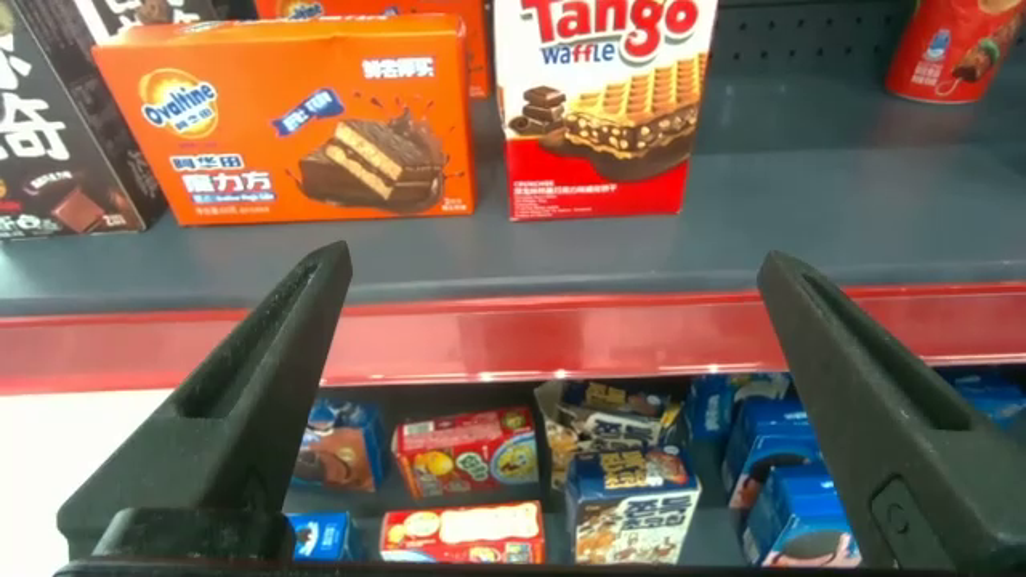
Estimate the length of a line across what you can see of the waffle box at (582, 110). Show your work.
Physical span ≈ 9.7 cm
Opposite edges: (500, 110), (698, 110)
Apparent span = 698 - 500 = 198 px
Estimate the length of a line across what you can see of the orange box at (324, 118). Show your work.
Physical span ≈ 17.4 cm
Opposite edges: (130, 127), (466, 113)
Apparent span = √((466 - 130)² + (127 - 113)²) = 336 px
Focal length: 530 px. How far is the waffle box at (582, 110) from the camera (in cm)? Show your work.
Depth = focal length · physical span / apparent span = 530 · 9.7 / 198 = 26.0 cm
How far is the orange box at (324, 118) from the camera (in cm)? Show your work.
Depth = focal length · physical span / apparent span = 530 · 17.4 / 336 = 27.4 cm
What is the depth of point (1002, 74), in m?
0.441
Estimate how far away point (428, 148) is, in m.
0.272
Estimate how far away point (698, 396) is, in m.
0.618
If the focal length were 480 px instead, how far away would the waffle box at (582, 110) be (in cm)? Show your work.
Depth = focal length · physical span / apparent span = 480 · 9.7 / 198 = 23.5 cm
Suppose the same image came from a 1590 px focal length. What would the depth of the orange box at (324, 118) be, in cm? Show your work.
Depth = focal length · physical span / apparent span = 1590 · 17.4 / 336 = 82.3 cm
